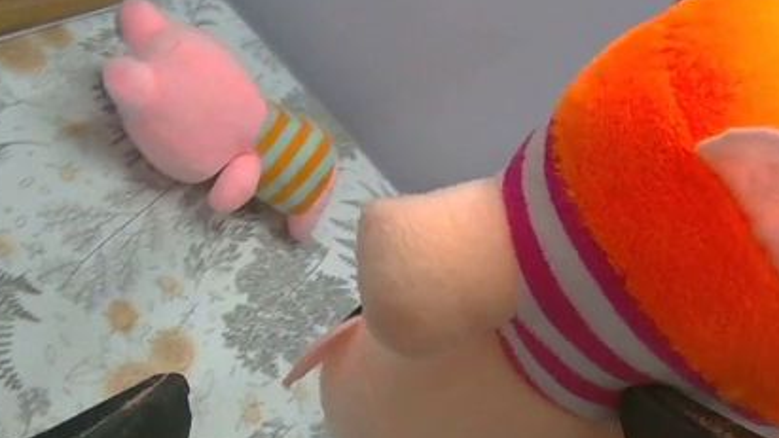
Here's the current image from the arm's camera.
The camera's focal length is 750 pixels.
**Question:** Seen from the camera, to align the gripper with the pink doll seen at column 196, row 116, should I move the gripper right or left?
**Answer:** left

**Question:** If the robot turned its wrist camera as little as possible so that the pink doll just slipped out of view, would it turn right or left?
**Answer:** right

